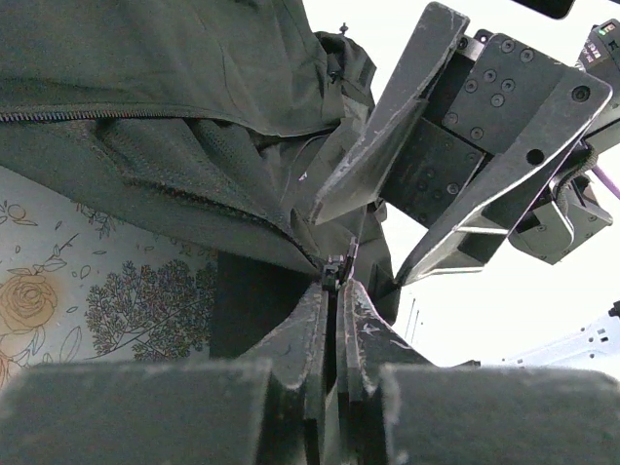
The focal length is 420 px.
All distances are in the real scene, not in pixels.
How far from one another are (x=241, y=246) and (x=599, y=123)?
0.767ft

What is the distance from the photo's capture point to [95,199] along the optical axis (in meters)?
0.229

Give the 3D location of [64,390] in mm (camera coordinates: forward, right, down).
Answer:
(34, -19, 12)

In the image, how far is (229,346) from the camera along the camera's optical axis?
313 millimetres

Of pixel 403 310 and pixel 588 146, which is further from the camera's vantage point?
pixel 403 310

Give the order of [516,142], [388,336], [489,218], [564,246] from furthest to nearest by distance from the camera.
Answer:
1. [564,246]
2. [489,218]
3. [516,142]
4. [388,336]

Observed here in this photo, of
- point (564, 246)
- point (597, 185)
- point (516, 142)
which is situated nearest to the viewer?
point (516, 142)

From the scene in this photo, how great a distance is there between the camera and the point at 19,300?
0.207 metres

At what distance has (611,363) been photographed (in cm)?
41.5

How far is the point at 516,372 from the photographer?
1.26 inches

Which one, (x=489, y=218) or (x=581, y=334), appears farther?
(x=581, y=334)

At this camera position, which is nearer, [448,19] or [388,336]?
[388,336]

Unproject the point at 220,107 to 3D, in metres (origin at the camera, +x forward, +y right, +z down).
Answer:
(0.345, -0.071, -0.101)

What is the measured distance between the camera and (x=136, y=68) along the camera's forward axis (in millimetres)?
272

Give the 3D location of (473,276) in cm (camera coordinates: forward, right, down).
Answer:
(86.0, 34.7, 9.3)

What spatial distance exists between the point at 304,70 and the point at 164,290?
0.371m

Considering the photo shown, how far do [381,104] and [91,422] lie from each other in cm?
18.0

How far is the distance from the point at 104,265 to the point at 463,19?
0.763ft

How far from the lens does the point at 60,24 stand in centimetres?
23.2

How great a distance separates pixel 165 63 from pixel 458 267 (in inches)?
9.19

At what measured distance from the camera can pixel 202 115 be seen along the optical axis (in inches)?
12.11

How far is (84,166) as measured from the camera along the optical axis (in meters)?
0.225

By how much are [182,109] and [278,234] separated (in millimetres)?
110
